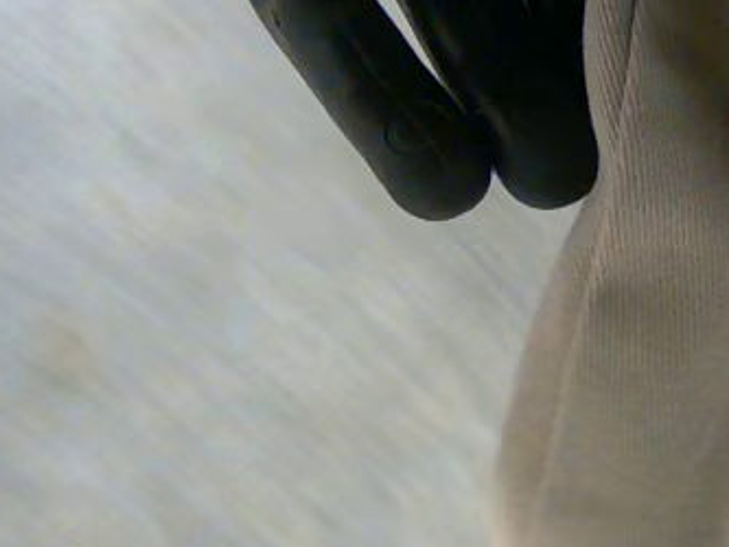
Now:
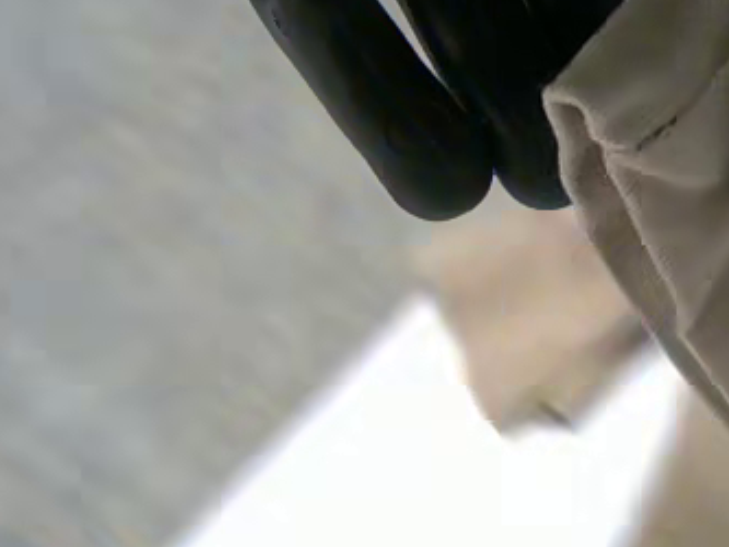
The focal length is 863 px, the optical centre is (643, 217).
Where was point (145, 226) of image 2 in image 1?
out of view
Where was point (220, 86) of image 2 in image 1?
[358, 540]
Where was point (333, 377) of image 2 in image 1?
out of view
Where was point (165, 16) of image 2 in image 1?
[314, 472]
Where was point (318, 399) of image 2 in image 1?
out of view
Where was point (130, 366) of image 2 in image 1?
out of view
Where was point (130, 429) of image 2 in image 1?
out of view
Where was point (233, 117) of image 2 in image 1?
out of view
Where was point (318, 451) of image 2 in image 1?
out of view
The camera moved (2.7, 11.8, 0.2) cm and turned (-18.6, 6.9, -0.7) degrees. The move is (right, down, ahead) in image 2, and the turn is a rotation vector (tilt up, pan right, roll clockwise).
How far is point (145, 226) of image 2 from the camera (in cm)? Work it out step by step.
In image 1: out of view, so can't triangulate
Depth by eye ≈ 59.9 cm
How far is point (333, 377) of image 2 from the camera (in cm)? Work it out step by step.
In image 1: out of view, so can't triangulate
Depth by eye ≈ 66.4 cm
